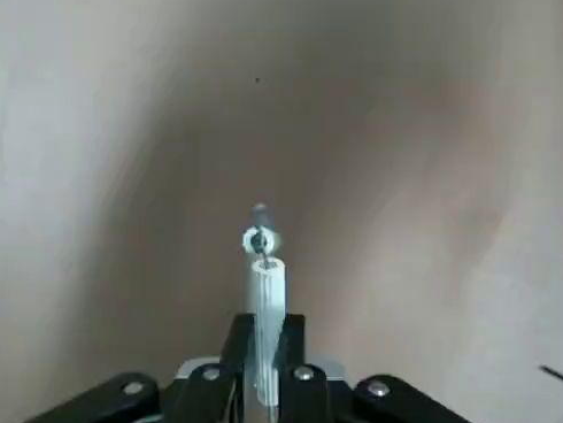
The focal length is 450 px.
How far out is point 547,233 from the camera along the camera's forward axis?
1.688 feet

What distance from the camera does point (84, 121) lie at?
1.202ft

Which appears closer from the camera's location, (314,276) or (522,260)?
(314,276)

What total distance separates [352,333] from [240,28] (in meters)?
0.330

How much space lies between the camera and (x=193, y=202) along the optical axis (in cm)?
40.6

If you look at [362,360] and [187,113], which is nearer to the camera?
[187,113]

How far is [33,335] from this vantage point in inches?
16.01

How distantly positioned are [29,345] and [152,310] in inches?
4.31

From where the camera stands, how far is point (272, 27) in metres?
0.379

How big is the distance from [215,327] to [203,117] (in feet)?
0.670

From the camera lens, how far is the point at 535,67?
0.450 metres

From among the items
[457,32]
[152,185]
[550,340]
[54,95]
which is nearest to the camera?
[54,95]

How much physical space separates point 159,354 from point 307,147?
0.246m

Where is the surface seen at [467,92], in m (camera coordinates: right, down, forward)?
(0.187, -0.120, 0.439)

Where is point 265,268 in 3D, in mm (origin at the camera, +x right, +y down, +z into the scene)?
(-5, 19, 149)

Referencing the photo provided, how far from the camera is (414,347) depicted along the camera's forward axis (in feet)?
1.683

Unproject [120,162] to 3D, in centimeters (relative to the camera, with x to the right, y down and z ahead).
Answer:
(-13.7, -4.2, 38.2)

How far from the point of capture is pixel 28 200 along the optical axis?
374 millimetres

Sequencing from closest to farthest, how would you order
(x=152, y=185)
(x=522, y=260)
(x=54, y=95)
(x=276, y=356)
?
(x=276, y=356), (x=54, y=95), (x=152, y=185), (x=522, y=260)

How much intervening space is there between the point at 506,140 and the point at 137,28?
380 millimetres

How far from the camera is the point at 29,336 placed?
1.332 feet

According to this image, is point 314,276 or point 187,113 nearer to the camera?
point 187,113

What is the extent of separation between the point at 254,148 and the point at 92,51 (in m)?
0.154
